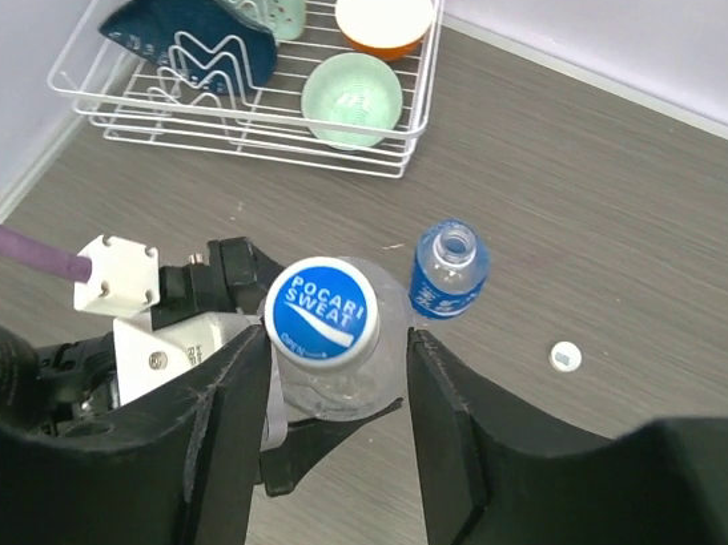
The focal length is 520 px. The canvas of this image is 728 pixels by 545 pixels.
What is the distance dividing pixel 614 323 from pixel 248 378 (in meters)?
0.544

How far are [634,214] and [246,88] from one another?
19.28 inches

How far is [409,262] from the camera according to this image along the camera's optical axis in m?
0.594

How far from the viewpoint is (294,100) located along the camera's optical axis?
65.3cm

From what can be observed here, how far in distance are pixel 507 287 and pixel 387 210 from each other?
16.2 centimetres

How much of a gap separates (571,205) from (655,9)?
23.7 centimetres

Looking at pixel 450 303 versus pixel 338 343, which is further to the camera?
pixel 450 303

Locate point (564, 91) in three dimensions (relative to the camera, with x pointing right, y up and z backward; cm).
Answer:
(25.8, 23.4, -67.9)

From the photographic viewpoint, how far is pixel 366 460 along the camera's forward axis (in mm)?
519

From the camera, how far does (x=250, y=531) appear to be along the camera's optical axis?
1.622ft

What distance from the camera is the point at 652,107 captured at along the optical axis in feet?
2.207

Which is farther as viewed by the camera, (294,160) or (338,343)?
(294,160)

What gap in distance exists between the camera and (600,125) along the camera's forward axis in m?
0.662

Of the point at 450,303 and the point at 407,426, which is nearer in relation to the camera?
the point at 450,303

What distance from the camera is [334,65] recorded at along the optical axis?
22.58 inches

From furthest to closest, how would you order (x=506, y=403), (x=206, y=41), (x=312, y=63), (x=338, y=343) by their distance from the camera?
(x=312, y=63)
(x=206, y=41)
(x=338, y=343)
(x=506, y=403)

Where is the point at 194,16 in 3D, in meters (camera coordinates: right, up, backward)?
(-0.188, 0.285, -0.572)

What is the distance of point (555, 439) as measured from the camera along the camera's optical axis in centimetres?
7.3

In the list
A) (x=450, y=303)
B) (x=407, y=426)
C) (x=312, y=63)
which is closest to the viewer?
(x=450, y=303)

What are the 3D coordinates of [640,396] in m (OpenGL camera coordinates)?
(0.286, -0.129, -0.545)

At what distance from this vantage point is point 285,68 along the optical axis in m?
0.669

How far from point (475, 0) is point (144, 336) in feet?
2.299
